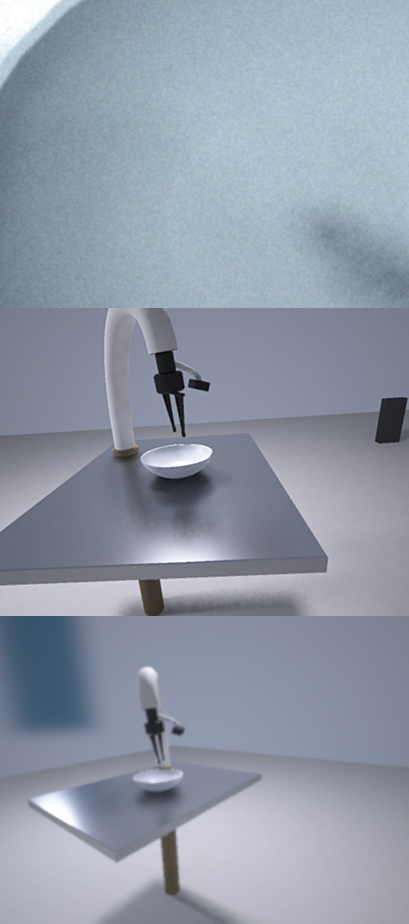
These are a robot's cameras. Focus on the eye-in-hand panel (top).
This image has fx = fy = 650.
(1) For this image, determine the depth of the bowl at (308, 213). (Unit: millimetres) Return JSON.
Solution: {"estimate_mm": 214}
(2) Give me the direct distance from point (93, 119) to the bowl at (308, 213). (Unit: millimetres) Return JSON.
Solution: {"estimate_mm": 77}
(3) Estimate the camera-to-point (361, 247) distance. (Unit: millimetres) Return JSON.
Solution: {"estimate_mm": 216}
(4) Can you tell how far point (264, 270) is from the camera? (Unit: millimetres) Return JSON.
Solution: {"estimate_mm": 221}
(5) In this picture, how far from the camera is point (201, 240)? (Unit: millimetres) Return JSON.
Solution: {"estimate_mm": 219}
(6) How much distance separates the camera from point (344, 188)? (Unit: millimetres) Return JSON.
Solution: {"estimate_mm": 211}
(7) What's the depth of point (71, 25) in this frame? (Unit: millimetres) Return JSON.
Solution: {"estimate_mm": 161}
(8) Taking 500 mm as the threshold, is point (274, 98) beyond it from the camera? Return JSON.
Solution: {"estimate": false}
